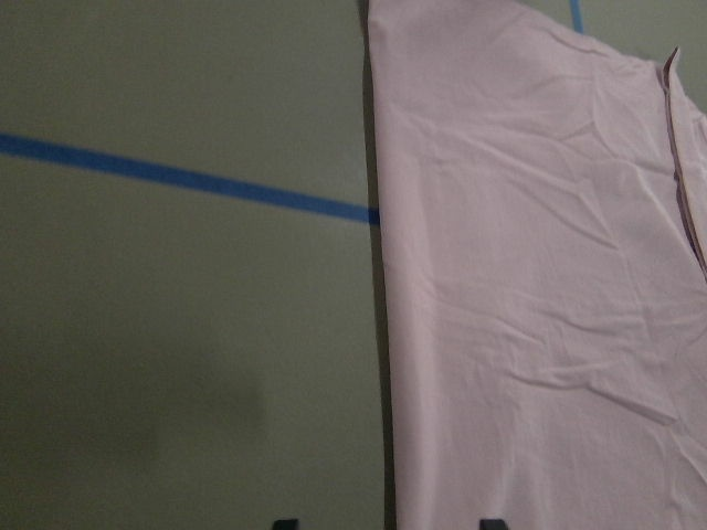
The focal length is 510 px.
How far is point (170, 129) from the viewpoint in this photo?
0.815 feet

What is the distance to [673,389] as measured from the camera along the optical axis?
0.328 m

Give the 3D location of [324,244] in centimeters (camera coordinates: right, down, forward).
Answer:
(-1.5, -1.2, 26.1)

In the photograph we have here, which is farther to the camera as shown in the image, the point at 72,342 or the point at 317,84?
the point at 317,84

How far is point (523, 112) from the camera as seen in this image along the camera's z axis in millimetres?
347

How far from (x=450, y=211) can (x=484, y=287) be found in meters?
0.048

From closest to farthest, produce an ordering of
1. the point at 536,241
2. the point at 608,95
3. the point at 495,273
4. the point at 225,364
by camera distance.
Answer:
1. the point at 225,364
2. the point at 495,273
3. the point at 536,241
4. the point at 608,95

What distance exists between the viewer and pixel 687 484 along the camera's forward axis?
12.21 inches

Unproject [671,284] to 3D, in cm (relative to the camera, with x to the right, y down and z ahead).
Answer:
(21.9, 1.1, 35.5)

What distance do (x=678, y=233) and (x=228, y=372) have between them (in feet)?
1.100

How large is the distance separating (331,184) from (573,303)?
0.166m

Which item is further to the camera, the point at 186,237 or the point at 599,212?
the point at 599,212

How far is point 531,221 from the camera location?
322 mm

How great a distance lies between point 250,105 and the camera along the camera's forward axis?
0.883 feet

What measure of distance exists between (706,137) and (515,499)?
0.355 meters

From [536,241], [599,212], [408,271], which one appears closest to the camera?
[408,271]

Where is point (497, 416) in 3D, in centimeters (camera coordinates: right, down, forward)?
(7.5, 7.8, 27.0)

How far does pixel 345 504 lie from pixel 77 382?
0.404ft

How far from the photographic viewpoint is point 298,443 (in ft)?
0.747

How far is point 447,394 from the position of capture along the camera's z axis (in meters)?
0.262

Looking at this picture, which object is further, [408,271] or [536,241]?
[536,241]

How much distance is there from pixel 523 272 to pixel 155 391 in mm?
211

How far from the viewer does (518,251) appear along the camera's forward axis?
0.310 meters
